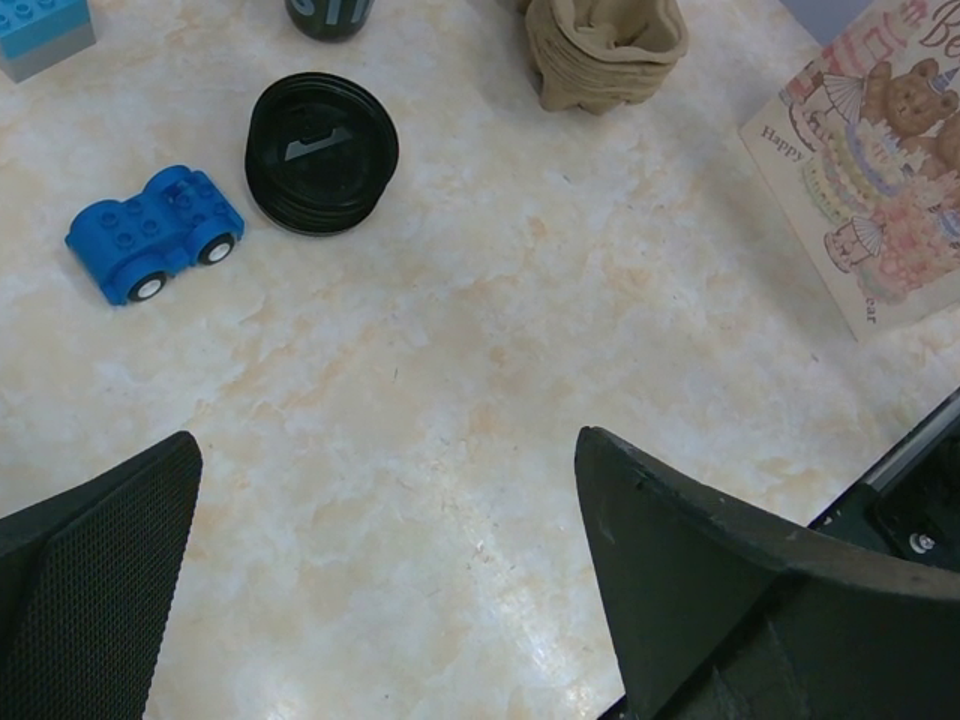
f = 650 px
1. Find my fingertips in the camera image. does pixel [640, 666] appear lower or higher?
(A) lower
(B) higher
(A) lower
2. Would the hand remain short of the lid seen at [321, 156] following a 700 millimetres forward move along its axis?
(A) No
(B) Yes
(A) No
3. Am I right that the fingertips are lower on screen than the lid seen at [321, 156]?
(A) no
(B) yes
(B) yes
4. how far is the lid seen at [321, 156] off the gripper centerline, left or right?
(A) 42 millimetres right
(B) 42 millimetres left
(B) 42 millimetres left
